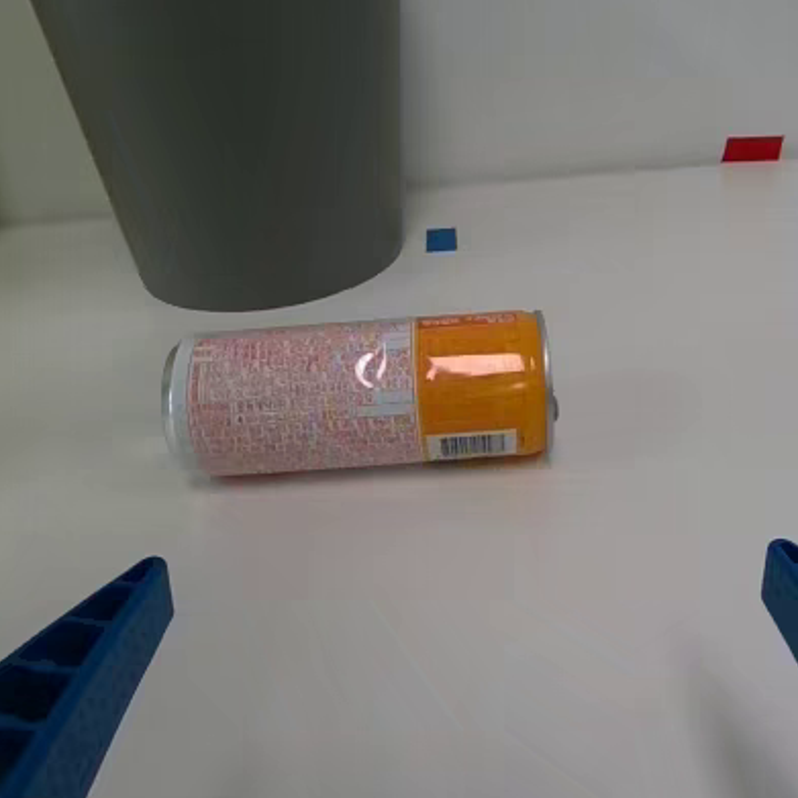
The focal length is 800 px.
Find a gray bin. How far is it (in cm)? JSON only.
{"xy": [225, 19], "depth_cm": 34.4}
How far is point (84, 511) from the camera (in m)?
0.287
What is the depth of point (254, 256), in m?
0.406
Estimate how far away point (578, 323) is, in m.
0.389
